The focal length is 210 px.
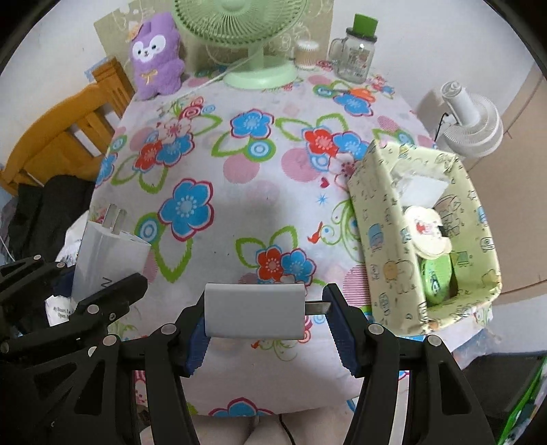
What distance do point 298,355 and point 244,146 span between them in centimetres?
30.2

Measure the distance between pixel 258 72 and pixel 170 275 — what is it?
17.28 inches

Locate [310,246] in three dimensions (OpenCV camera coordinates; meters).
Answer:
(0.048, 0.015, 0.255)

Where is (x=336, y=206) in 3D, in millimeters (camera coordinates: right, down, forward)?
(88, -38, 273)

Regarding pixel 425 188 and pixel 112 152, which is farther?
pixel 112 152

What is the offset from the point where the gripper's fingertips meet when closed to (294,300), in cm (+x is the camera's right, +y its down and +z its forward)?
(0.9, -0.8, -4.1)

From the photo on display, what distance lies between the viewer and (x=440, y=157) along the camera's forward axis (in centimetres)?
19.6

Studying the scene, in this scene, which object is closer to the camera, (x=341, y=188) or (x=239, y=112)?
(x=341, y=188)

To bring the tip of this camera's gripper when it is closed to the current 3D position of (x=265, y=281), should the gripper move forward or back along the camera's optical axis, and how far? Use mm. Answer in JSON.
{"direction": "forward", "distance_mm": 111}

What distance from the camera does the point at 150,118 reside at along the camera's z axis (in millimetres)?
354

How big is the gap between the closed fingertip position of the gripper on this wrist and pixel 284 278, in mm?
115

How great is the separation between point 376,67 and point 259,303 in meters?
0.752

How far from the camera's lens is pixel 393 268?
0.554 ft

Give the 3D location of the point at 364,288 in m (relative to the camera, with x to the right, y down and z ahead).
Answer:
(0.114, 0.066, 0.235)

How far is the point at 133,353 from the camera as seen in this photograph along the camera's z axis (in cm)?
6.0

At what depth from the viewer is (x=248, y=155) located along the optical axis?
0.994 feet

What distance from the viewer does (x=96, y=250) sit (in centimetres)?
8.5

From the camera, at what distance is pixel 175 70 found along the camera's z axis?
337 millimetres

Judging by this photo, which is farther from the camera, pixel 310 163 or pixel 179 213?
pixel 310 163

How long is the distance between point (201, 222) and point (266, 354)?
0.184 metres

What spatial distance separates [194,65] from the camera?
406mm

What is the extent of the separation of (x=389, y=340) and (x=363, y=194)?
7.61 inches

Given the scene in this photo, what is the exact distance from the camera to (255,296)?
89mm

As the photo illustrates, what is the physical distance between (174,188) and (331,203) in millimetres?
228

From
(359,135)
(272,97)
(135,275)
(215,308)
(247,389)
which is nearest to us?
(215,308)

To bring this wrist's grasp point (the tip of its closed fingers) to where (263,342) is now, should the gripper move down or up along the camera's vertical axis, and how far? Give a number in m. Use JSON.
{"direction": "down", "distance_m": 0.086}

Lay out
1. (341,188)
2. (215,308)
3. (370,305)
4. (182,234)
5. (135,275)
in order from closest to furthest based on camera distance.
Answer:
(215,308) → (135,275) → (370,305) → (182,234) → (341,188)
